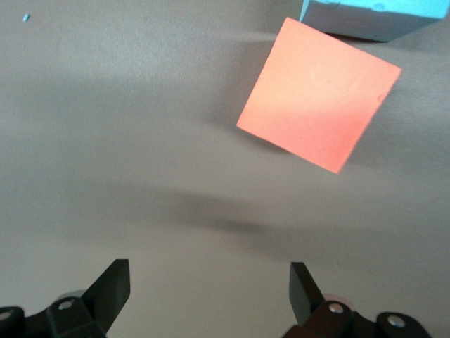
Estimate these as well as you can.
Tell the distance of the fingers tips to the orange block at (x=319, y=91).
12.1 centimeters
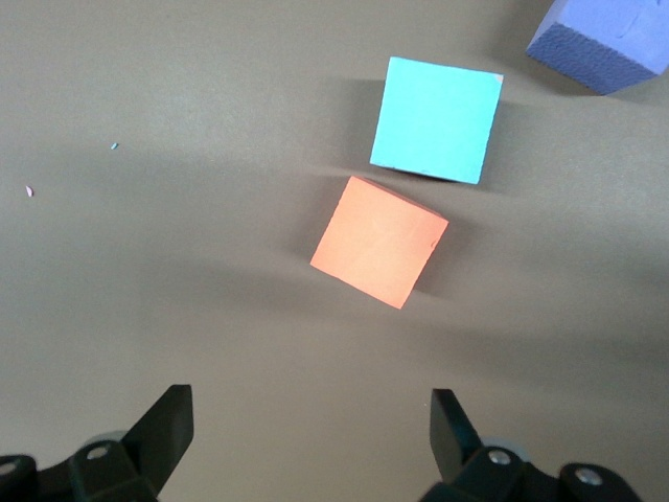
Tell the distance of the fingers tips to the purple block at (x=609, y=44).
22.9 centimeters
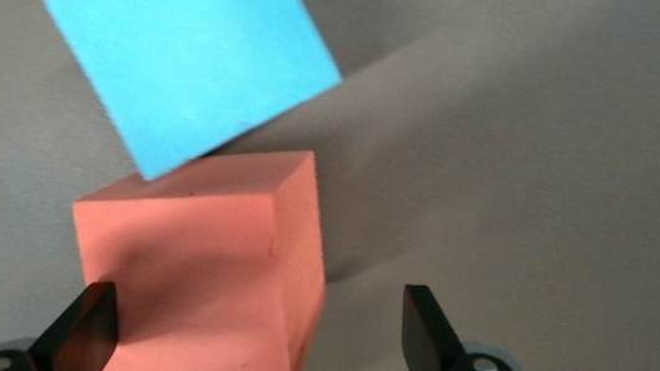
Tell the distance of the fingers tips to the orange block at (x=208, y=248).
4.1 centimeters
